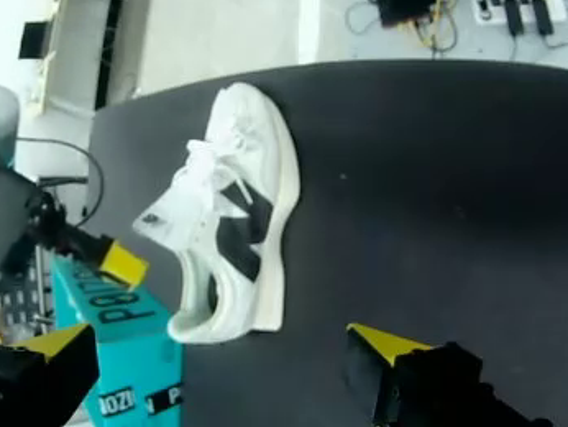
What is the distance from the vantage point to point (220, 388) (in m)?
0.485

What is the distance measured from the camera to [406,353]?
0.249 feet

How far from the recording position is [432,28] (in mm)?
825

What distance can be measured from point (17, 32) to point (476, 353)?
138.07 inches

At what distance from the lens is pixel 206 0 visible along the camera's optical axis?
5.779ft

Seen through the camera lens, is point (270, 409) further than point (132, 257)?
Yes

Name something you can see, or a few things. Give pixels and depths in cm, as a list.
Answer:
- teal box [125,358]: 47.6 cm
- shoe [237,192]: 34.5 cm

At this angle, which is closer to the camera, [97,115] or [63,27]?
[97,115]

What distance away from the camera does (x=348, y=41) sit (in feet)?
3.408

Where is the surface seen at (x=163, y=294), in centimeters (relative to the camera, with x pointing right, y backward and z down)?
(-21.9, -60.2, 15.3)

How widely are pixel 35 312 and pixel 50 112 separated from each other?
1827 mm

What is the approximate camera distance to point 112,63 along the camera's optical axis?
2.848 meters

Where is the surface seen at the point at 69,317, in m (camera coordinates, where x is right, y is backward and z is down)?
(-0.548, -0.754, 0.284)

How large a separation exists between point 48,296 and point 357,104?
10.070 ft

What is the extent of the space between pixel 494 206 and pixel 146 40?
9.019ft

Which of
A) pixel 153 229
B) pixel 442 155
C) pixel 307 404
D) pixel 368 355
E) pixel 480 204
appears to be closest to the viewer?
pixel 368 355

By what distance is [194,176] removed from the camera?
0.343 m

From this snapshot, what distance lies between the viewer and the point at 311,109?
1.166 feet
